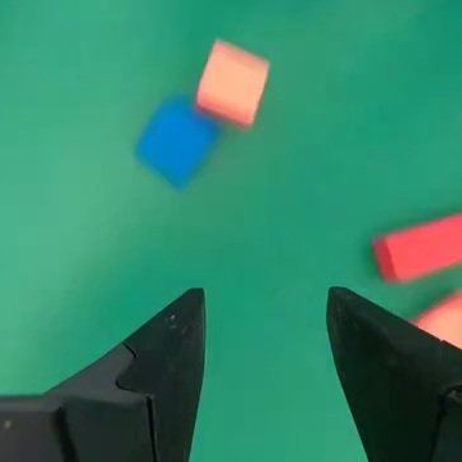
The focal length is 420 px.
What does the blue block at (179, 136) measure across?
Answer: approximately 0.031 meters
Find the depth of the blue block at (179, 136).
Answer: approximately 0.200 meters
